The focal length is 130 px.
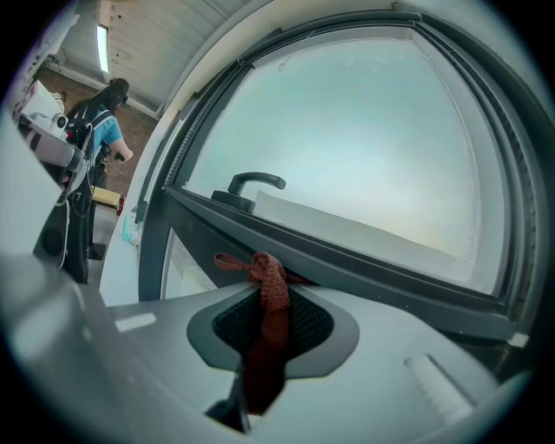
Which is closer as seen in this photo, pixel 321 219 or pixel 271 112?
pixel 321 219

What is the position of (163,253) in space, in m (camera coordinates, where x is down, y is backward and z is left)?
(0.168, -0.488, 0.531)

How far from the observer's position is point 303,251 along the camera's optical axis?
114 millimetres

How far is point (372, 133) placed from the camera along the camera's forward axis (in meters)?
0.154

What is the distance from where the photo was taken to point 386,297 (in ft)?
0.200

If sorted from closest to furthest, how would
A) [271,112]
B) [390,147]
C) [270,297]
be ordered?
[270,297] < [390,147] < [271,112]

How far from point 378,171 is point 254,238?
0.178m

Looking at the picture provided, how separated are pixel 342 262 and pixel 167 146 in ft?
7.515

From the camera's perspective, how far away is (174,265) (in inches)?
19.70

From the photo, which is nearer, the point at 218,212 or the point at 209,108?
the point at 218,212

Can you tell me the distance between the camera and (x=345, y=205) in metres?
0.161

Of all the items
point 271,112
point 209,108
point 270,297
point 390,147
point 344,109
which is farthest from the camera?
point 209,108

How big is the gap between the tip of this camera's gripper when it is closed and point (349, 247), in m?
0.105

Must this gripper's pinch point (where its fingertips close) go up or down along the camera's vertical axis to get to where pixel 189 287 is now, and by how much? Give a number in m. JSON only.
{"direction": "down", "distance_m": 0.237}

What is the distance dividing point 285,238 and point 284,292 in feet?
0.172

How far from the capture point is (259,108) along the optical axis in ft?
1.055

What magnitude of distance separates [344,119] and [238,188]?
0.228 metres

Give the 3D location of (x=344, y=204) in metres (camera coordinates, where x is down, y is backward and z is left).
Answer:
(-0.018, -0.161, -0.089)

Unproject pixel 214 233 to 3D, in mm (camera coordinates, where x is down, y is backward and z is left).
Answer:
(23, -177, 90)

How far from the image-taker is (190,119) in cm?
42.2

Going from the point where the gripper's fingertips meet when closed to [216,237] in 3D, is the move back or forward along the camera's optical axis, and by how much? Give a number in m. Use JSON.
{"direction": "forward", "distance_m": 0.066}

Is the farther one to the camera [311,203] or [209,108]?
[209,108]

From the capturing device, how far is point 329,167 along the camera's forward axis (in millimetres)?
182

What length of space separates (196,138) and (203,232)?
0.479 meters

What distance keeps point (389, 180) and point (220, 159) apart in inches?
15.98

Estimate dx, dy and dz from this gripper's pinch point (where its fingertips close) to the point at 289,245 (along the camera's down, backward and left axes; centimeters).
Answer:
(-2.6, -1.6, -1.8)

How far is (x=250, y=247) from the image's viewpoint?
0.137m
